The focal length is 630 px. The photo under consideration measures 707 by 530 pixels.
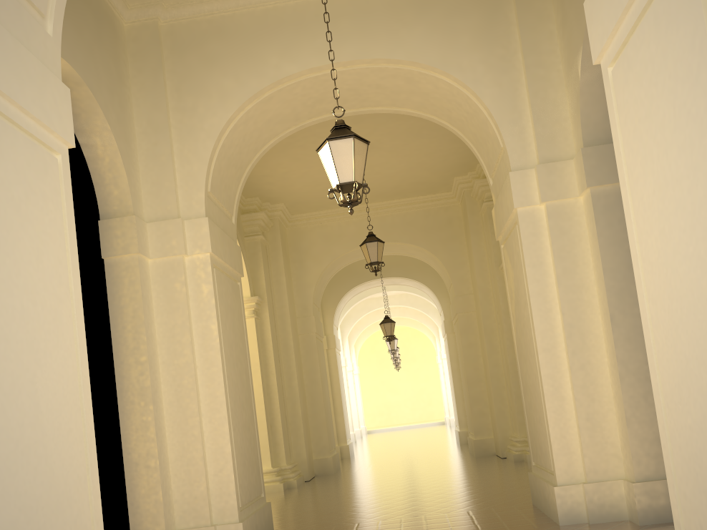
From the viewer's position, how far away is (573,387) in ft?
22.1

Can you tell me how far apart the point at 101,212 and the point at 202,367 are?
2075 millimetres

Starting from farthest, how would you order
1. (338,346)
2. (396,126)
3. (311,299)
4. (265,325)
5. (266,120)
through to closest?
(338,346)
(311,299)
(265,325)
(396,126)
(266,120)

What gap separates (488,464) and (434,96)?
26.4 feet

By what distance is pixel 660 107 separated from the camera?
3462 millimetres

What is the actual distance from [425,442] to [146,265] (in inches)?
669

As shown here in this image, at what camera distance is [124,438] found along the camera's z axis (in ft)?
22.1

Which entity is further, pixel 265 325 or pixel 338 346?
pixel 338 346

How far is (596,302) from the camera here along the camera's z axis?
6.91 m

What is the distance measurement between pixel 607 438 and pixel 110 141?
6300mm

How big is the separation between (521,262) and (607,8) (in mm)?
3685

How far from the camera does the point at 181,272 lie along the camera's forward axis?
7.39 metres

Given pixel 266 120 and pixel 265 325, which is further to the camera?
pixel 265 325

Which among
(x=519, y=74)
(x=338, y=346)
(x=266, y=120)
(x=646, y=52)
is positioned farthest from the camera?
(x=338, y=346)

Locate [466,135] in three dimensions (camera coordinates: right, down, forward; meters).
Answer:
(1.52, -1.71, 8.75)

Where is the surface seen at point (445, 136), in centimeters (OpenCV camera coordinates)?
(180, -247, 1276)

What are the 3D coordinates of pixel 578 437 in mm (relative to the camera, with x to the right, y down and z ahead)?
(2485, 1888, 6691)

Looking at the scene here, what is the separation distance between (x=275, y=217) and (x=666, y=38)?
1257cm

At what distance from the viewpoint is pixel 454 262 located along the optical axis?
15864 millimetres

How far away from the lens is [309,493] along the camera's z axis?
1186cm

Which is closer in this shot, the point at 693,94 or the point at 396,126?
the point at 693,94

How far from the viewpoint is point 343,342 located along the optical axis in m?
29.3

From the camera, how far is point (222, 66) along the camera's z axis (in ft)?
26.2
